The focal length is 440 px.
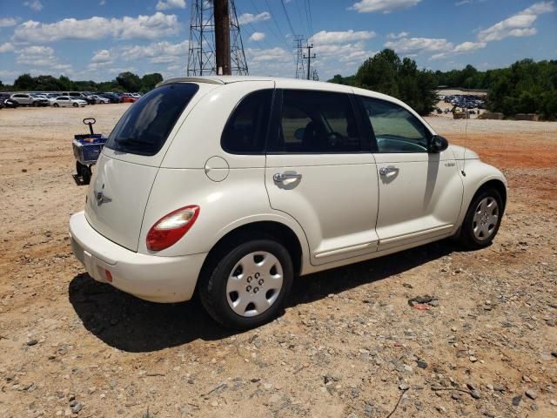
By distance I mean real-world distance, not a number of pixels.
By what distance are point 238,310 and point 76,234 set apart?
1.40m

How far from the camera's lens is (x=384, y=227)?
13.2ft

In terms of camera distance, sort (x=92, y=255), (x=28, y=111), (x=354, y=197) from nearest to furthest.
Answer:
(x=92, y=255) < (x=354, y=197) < (x=28, y=111)

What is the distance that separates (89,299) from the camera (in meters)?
3.87

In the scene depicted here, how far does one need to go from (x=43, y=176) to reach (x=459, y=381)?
9.13 meters

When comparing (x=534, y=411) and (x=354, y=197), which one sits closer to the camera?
(x=534, y=411)

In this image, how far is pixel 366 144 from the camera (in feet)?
12.7

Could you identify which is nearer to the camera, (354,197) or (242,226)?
(242,226)

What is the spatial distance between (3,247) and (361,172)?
4190mm

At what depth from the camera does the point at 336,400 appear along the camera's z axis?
2.67 m

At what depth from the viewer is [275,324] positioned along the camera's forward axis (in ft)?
11.5

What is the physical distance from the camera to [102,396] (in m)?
2.68

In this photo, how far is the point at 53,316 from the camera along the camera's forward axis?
141 inches

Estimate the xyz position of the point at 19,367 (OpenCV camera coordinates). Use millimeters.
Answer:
(-1737, 1060, 2953)

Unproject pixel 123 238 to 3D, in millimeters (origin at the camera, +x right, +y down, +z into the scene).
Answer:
(-1073, 201, 3041)

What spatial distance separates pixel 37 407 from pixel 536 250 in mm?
5187

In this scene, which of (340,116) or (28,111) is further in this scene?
(28,111)

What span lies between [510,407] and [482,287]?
1.72m

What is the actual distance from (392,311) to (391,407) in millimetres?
1211

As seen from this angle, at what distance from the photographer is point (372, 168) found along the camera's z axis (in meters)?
3.82

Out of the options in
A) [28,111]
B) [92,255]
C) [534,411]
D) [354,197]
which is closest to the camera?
[534,411]

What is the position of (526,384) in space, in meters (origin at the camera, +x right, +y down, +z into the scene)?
(1.59, 1.12, 2.82)

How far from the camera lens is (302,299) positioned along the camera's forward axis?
3957mm
